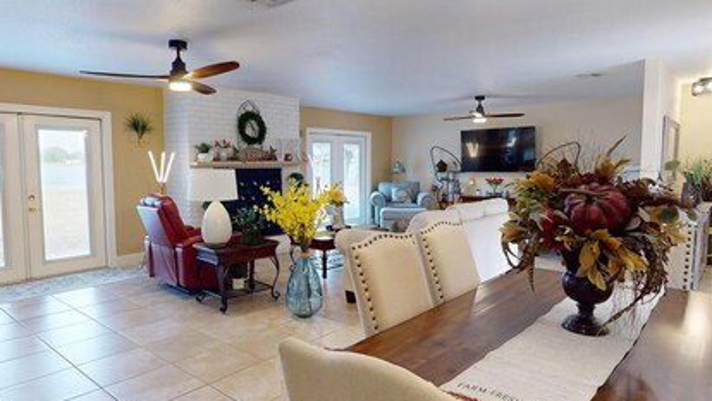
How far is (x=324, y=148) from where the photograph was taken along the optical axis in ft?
29.3

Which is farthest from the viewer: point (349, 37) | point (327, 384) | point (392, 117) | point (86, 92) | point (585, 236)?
point (392, 117)

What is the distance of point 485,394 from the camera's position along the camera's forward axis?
47.1 inches

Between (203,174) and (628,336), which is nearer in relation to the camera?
(628,336)

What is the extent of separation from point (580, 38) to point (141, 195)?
208 inches

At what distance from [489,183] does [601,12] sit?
5369mm

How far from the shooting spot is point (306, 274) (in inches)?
162

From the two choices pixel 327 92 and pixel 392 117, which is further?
pixel 392 117

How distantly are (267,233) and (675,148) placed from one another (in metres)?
5.50

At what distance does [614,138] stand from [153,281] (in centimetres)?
720

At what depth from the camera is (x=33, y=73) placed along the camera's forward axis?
510cm

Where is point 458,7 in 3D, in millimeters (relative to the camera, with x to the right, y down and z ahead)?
(665, -1259, 3104)

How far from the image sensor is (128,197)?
597 cm

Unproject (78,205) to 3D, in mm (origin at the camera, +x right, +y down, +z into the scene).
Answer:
(-3360, 62, 5631)

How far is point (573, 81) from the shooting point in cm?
598

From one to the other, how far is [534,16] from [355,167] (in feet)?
21.4

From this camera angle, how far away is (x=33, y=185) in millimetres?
5230

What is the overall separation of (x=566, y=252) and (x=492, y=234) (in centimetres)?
327

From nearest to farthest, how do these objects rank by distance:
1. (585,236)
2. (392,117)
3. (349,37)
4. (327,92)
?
(585,236), (349,37), (327,92), (392,117)

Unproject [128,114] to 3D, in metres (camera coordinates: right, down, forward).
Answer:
(-2.89, -1.09, 5.91)

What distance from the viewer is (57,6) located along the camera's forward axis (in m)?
2.99

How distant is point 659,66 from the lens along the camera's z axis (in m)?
4.61
